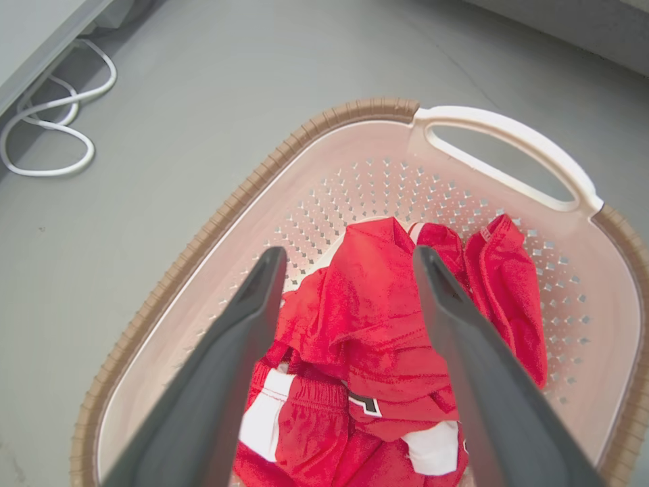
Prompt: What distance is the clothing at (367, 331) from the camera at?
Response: 8 inches

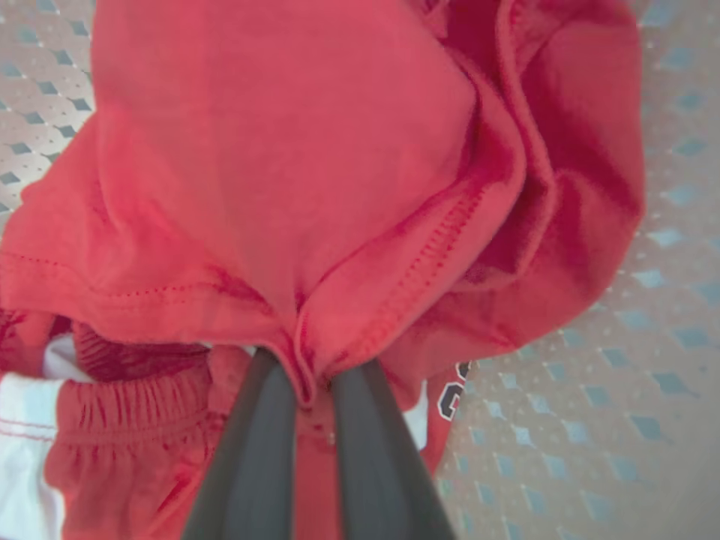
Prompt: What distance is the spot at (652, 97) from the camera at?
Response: 4 inches

